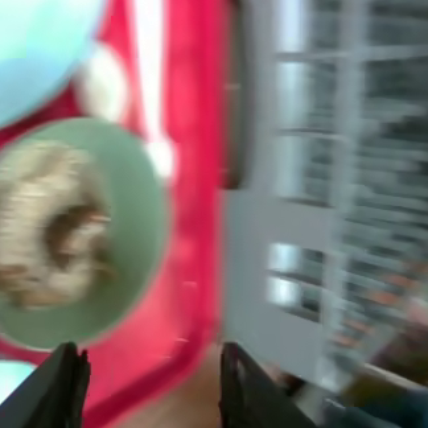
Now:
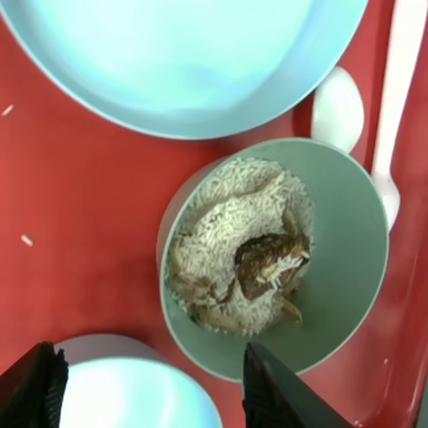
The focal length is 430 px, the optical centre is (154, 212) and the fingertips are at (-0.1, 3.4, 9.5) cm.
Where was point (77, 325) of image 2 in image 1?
out of view
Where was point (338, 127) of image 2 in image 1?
[107, 98]
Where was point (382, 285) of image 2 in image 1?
[174, 224]
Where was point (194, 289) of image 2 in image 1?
[10, 278]
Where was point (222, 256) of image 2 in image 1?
[31, 240]
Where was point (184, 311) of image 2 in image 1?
[5, 301]
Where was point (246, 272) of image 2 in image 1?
[56, 249]
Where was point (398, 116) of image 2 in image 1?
[157, 79]
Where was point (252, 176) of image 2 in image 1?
[40, 157]
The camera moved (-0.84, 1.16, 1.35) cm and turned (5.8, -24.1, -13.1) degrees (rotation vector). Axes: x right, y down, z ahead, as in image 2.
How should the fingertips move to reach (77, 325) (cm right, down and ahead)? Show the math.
Same point in image 1: out of view, so can't triangulate
Depth ≈ 22.7 cm
Right of the camera = (x - centre x) · depth / focal length = (77 - 154) · 22.7 / 430 = -4.1 cm
Down from the camera = (y - centre y) · depth / focal length = (325 - 212) · 22.7 / 430 = 6.0 cm
From the fingertips = (right, down, depth) - fingertips = (-4.1, 6.0, 22.7) - (-0.1, 3.4, 9.5) = (-4.0, 2.6, 13.2) cm
Between the fingers? no
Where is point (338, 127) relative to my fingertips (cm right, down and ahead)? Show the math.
Same point in image 1: (107, 98)
Lens distortion: small
With the camera's turn undone = (107, 98) rotated by (-5.8, 24.1, 13.1) degrees = (314, 152)
Parallax in y = 152 - 127 = 25 px
Pixels from centre = 152 - 212 = -60 px
Depth = (focal length · move down - pixels from centre · move ahead) / parallax = (430 · 1.16 - (-60) · 1.35) / 25 = (498.8 - (-81)) / 25 = 579.8 / 25 = 23.2 cm
Right of the camera = (x - centre x) · depth / focal length = (338 - 154) · 23.2 / 430 = 9.9 cm
Down from the camera = (y - centre y) · depth / focal length = (127 - 212) · 23.2 / 430 = -4.6 cm
From the fingertips = (right, down, depth) - fingertips = (9.9, -4.6, 23.2) - (-0.1, 3.4, 9.5) = (10.0, -8.0, 13.7) cm
Between the fingers? no
